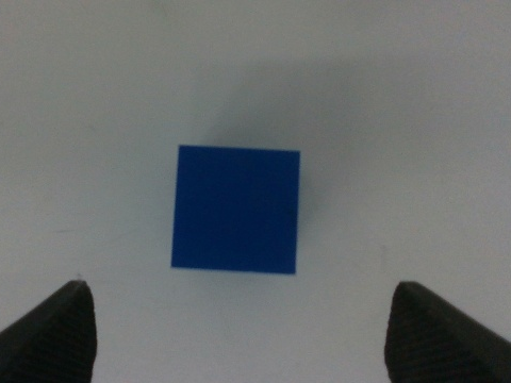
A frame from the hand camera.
Edge to edge, the blue cube located at (235, 209) spans 2 inches.
